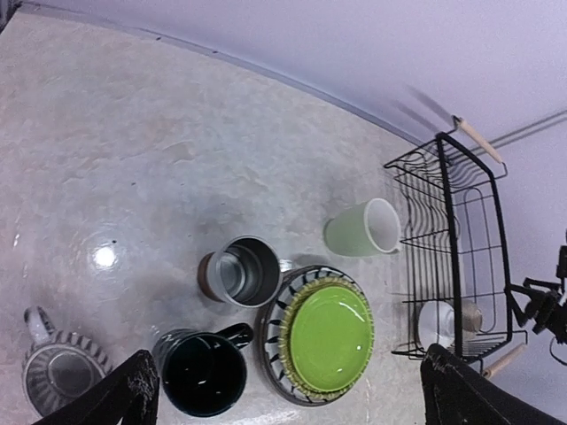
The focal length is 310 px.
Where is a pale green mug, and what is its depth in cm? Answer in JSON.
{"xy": [367, 230], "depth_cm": 41.8}
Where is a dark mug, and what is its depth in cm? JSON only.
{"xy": [201, 367], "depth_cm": 31.0}
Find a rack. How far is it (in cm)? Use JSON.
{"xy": [455, 250], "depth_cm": 46.0}
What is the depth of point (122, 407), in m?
0.070
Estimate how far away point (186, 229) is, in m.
0.383
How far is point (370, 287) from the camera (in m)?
0.539
